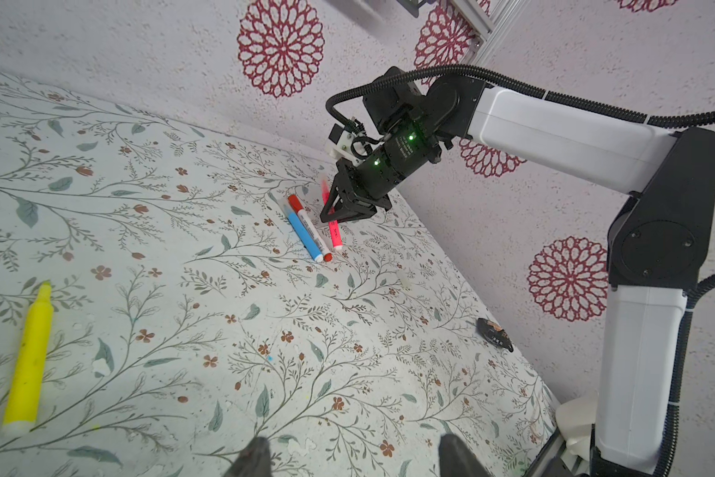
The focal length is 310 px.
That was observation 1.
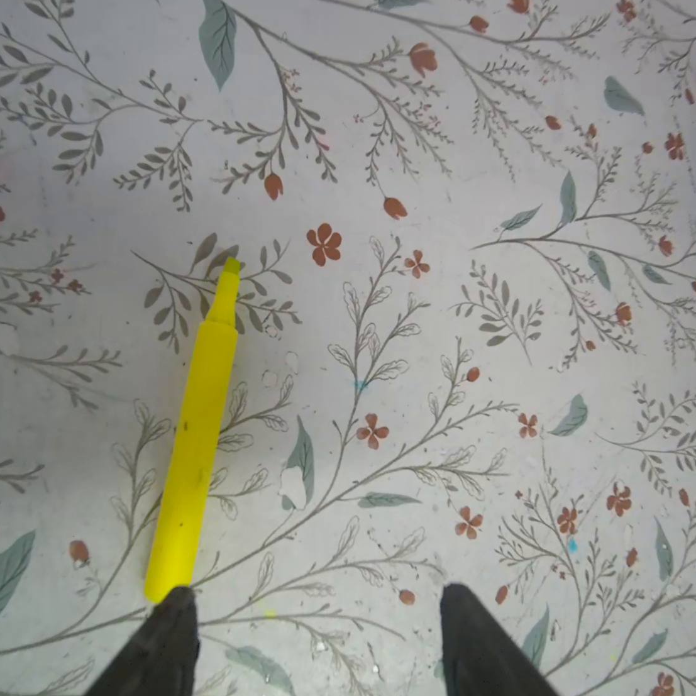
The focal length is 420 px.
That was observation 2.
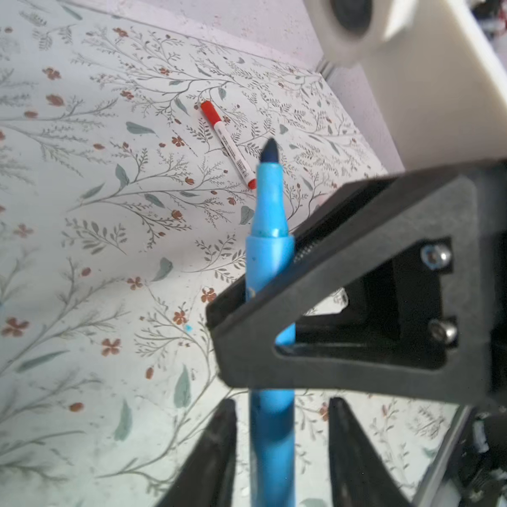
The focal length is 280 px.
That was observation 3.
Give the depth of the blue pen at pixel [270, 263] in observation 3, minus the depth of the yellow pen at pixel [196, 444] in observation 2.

-7.0 cm

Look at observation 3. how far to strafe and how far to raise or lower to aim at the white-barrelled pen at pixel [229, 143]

7.5 cm to the left; 3.4 cm up

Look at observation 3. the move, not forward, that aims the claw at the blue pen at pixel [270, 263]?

0.4 cm to the left; 4.8 cm up

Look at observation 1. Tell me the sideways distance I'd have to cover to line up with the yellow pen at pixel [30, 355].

24.3 cm to the left

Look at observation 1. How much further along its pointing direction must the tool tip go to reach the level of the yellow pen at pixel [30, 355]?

12.3 cm

